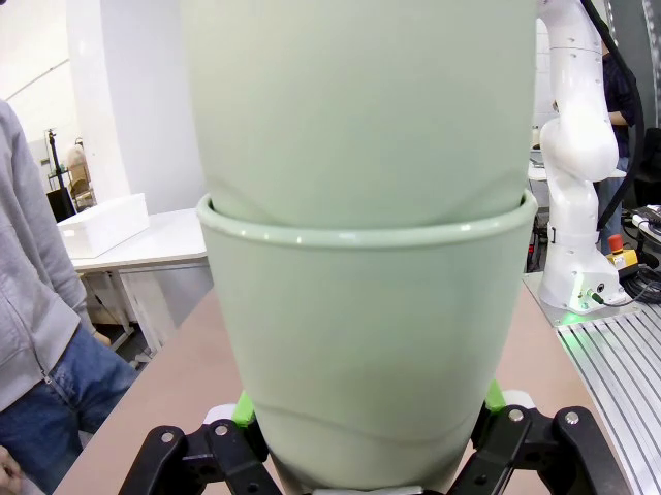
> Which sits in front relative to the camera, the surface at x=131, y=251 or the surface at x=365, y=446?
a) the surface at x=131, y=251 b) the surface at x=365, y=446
b)
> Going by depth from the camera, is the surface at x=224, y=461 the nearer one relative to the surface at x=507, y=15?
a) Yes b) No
b)
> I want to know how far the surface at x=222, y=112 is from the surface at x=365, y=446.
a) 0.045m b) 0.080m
b)
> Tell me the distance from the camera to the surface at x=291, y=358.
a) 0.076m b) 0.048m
a)
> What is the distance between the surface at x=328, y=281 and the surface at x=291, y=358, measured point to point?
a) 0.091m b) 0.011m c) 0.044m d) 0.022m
d)
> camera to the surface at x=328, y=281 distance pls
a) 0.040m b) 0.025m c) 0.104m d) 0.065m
d)
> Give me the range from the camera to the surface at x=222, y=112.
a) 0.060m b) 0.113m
a)
